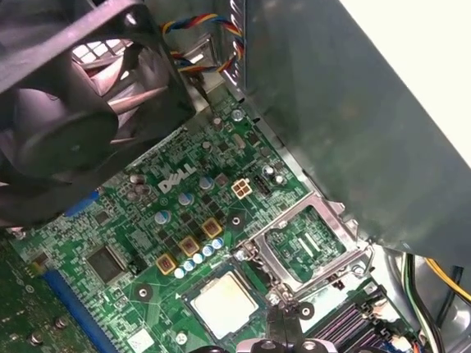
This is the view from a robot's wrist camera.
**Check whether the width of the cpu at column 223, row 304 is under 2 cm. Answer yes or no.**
No

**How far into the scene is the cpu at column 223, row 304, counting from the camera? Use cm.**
Roughly 20.5 cm from the viewpoint.

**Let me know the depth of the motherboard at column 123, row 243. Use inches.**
Somewhere near 8.2 in.

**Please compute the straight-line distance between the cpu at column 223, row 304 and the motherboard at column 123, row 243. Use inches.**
I get 3.0 in.

